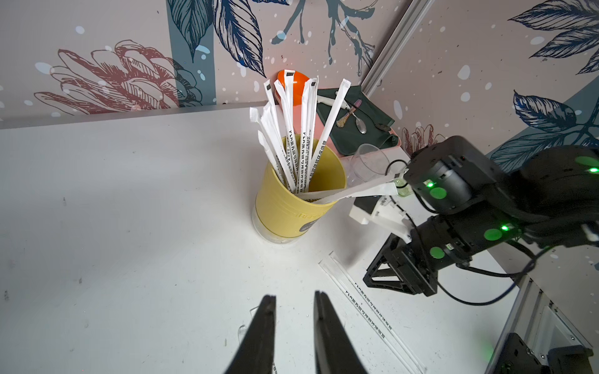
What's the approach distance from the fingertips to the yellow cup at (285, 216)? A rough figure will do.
18 centimeters

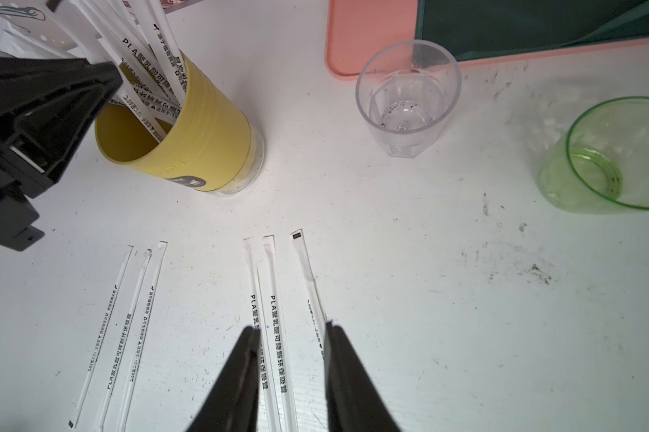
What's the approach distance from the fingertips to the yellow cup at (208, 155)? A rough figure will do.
20 centimeters

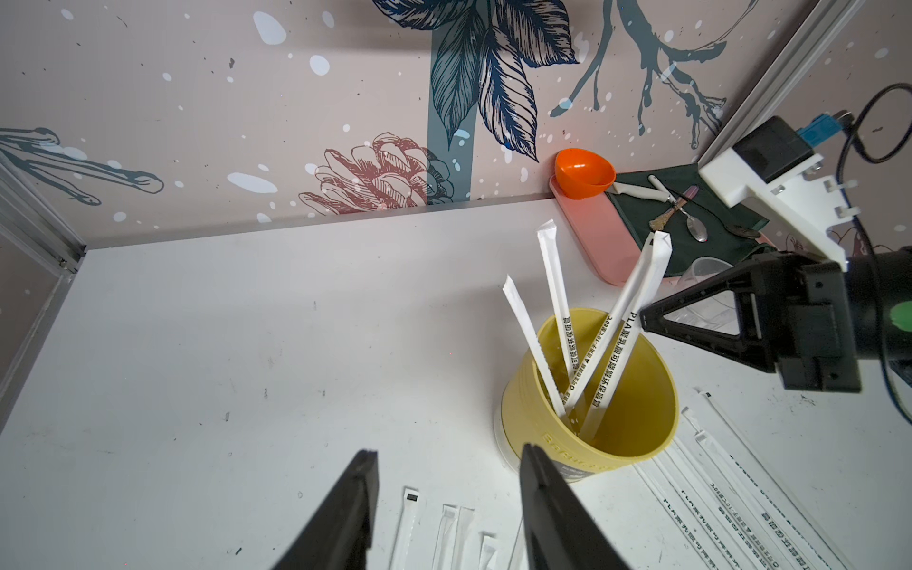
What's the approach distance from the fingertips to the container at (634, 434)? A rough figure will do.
12 centimeters

